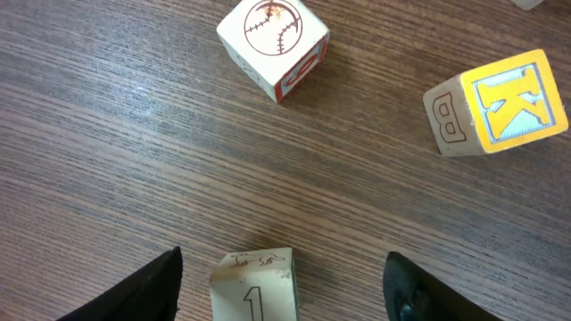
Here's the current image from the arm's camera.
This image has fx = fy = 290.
If the camera image is displayed rotated a half-turn, which side, left or right, would the cream cube located at (252, 277) be on relative to the yellow cube located at (494, 108)? Return JSON.
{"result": "right"}
Would pushing the cream cube located at (252, 277) toward the yellow cube located at (494, 108) send it rightward in this image? Return JSON.
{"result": "yes"}
If you crop this photo a little at a time from the bottom edge, which of the yellow cube located at (494, 108) or the cream cube located at (252, 277) gets cut off first? Return JSON.
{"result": "the cream cube"}
